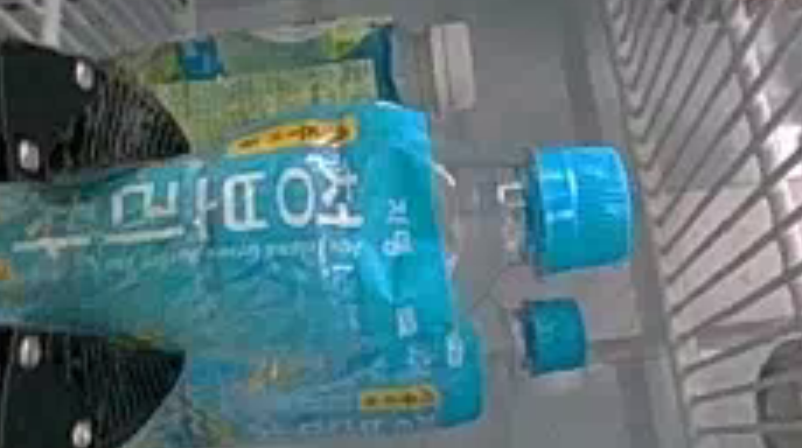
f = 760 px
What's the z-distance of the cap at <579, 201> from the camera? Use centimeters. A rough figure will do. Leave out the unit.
17
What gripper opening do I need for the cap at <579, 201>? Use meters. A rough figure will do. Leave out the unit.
0.02
